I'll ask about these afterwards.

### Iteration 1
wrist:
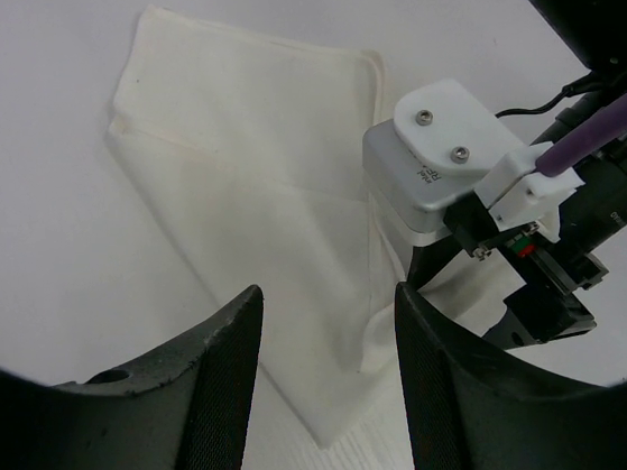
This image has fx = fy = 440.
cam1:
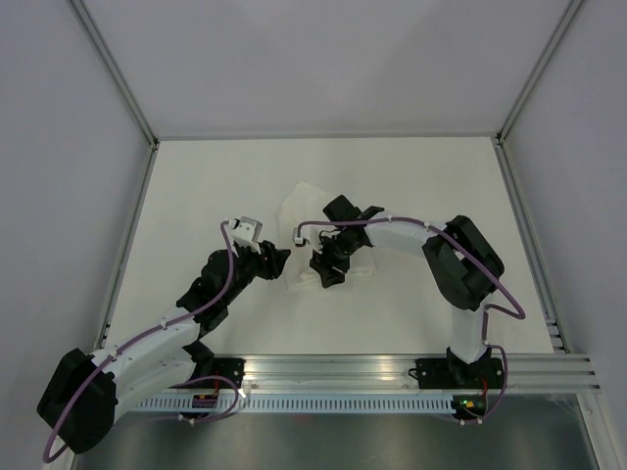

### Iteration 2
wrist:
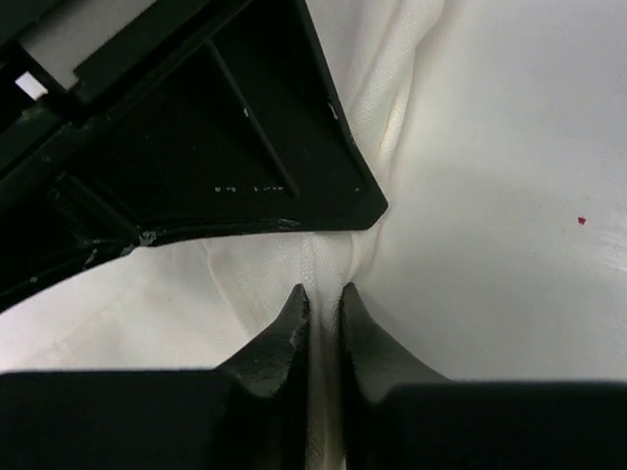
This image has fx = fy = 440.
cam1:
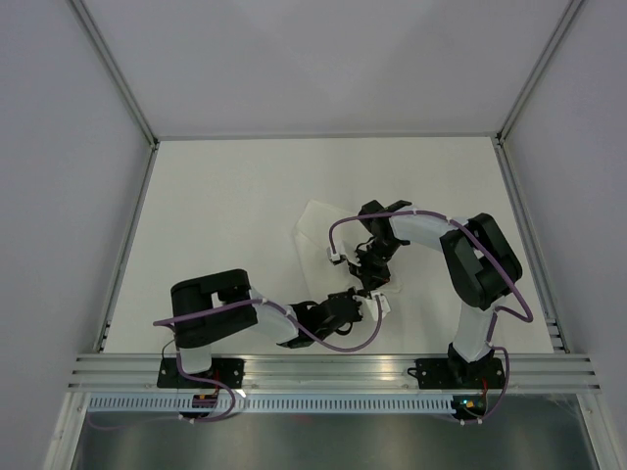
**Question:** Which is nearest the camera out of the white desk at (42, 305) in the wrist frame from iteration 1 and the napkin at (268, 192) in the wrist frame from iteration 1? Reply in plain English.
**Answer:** The white desk is the nearer one.

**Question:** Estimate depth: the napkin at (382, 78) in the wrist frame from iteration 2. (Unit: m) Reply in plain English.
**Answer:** It's roughly 0.145 m from the lens.

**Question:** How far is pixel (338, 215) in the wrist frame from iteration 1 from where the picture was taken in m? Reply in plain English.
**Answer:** 0.322 m from the camera.

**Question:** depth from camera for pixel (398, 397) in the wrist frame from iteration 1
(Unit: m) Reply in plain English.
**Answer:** The camera is 0.273 m from pixel (398, 397) in the wrist frame from iteration 1.

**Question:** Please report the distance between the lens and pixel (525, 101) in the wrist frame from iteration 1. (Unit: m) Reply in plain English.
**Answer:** Roughly 0.432 m from the viewpoint.

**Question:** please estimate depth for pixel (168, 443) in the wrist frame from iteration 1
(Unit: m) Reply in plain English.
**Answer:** Pixel (168, 443) in the wrist frame from iteration 1 sits about 0.064 m away.

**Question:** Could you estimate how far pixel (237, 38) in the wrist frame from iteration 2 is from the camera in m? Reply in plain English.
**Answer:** Looks like 0.094 m.

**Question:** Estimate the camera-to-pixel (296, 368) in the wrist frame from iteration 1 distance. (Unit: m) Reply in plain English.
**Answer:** Looks like 0.267 m.

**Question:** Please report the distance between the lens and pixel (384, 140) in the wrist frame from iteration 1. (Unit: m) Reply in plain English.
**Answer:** That's 0.153 m.

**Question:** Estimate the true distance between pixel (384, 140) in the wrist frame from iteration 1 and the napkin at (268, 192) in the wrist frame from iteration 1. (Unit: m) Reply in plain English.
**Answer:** About 0.174 m apart.

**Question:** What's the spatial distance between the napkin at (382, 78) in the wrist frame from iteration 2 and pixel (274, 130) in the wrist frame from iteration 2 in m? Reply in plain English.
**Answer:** 0.057 m or so.

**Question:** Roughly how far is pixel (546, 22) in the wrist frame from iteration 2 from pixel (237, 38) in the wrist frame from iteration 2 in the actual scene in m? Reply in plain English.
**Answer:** About 0.096 m apart.

